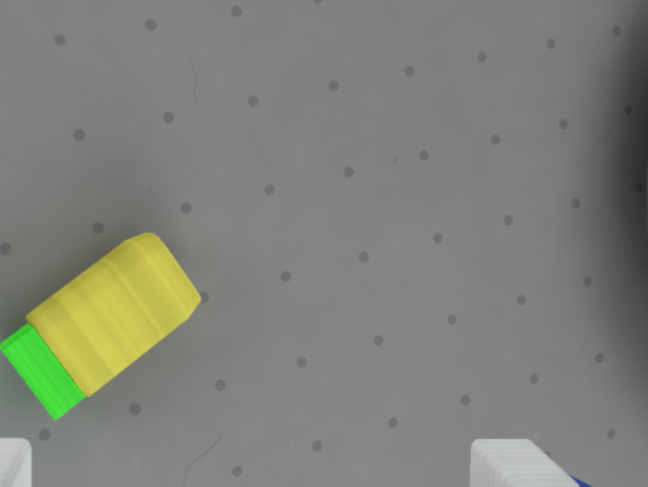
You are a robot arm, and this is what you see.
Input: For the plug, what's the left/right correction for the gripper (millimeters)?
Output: Approximately 31 millimeters to the left.
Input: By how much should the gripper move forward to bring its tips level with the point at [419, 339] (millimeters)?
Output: I'd say 171 millimeters.
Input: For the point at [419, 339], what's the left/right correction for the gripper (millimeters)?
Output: Roughly 66 millimeters to the right for the point at [419, 339].
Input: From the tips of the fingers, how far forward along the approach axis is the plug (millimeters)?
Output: 122 millimeters or so.
